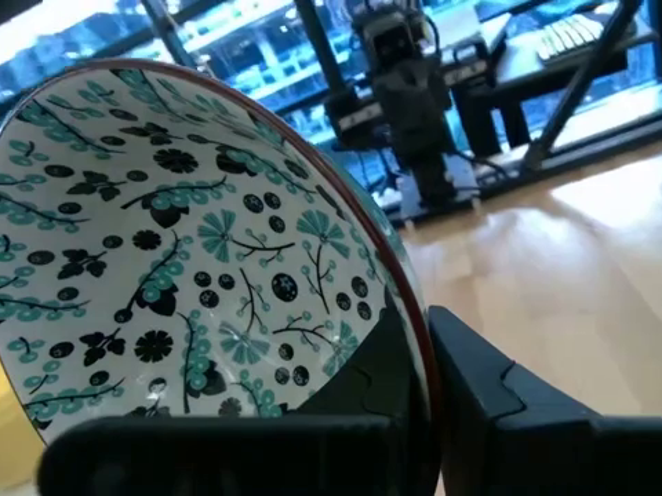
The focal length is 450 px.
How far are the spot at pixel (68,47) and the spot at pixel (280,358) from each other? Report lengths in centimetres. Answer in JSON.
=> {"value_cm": 364.2}
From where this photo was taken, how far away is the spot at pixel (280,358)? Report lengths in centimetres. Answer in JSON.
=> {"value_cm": 16.0}
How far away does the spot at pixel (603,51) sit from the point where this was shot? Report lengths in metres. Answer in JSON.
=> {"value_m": 0.559}
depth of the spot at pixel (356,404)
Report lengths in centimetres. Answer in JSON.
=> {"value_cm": 6.0}
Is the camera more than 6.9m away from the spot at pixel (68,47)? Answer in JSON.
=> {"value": false}
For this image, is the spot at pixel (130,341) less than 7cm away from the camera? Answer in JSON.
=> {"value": false}
